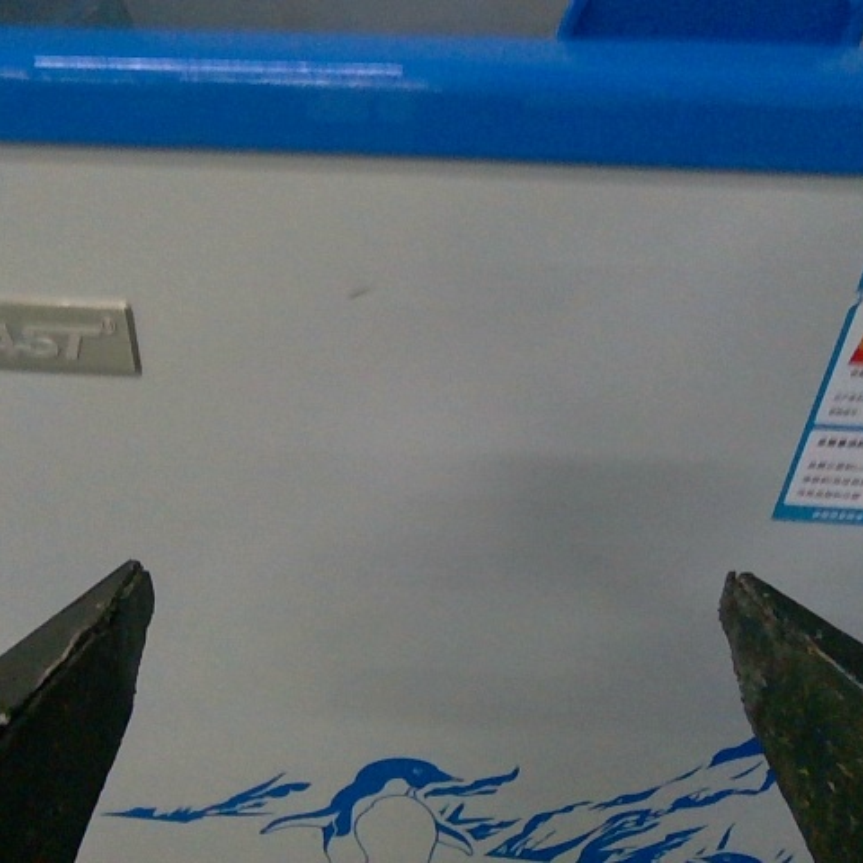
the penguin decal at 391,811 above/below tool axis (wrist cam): down by 25.9 centimeters
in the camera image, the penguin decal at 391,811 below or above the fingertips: below
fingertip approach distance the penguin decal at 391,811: 13.2 centimeters
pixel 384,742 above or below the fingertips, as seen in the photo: below
